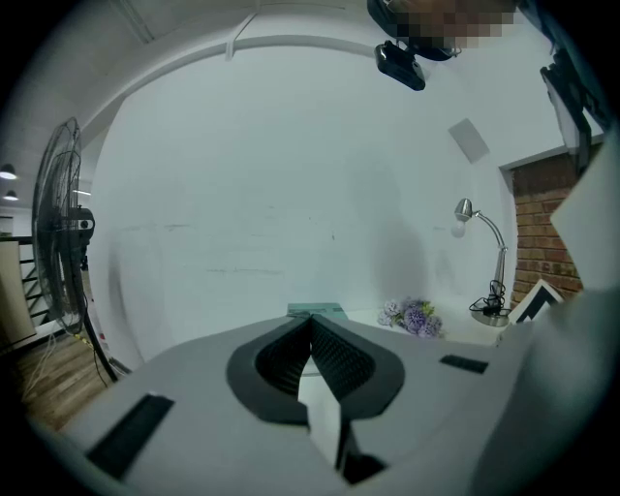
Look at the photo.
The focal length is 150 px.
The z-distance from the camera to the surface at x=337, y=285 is 46.7 centimetres.
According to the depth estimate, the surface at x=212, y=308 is 43.8 centimetres from the camera.
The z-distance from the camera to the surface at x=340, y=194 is 45.9 centimetres.
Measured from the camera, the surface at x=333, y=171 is 45.5 centimetres away.
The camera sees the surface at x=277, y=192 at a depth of 44.4 centimetres.
